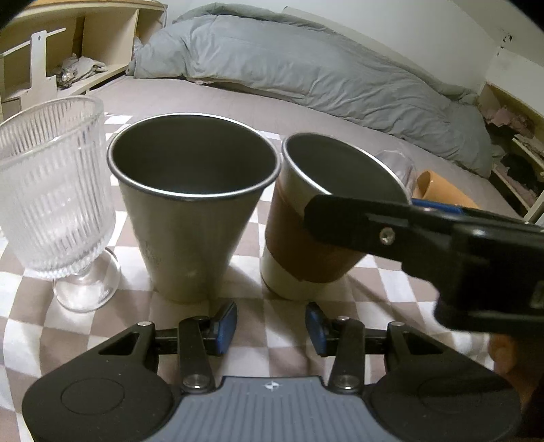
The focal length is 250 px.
Looking at the spot at [143, 292] and the spot at [258, 268], what sits nearer the lens is the spot at [143, 292].
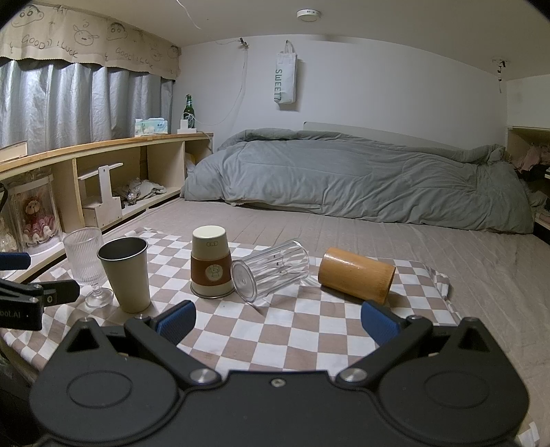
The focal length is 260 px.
Looking at the spot at [227, 117] and the spot at [443, 148], what sits nearer the lens is the spot at [443, 148].
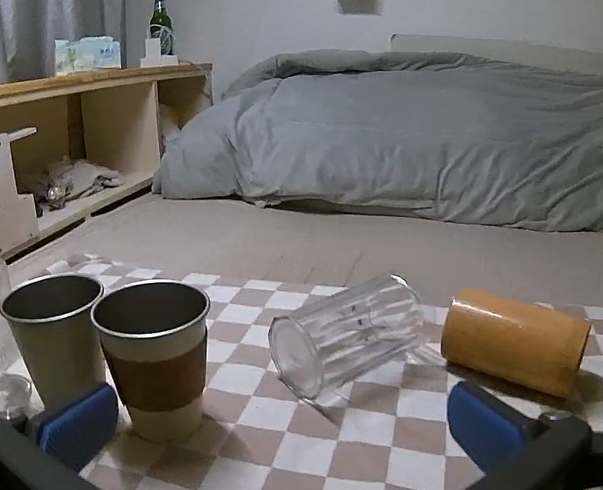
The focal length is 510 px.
Looking at the spot at [264, 420] and the spot at [213, 143], what sits nearer the lens is the spot at [264, 420].
